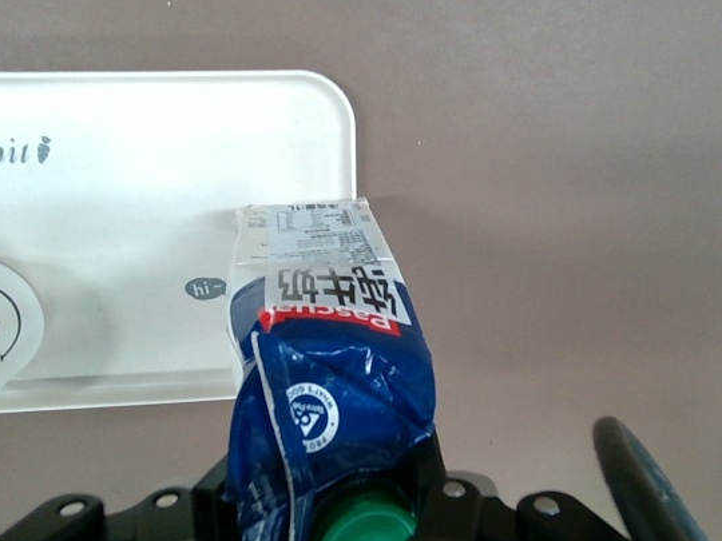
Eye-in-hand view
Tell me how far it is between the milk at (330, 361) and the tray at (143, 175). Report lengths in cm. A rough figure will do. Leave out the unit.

26

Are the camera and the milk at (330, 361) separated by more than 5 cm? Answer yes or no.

Yes

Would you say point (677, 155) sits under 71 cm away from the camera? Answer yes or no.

Yes

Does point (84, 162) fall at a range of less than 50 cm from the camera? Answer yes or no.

Yes

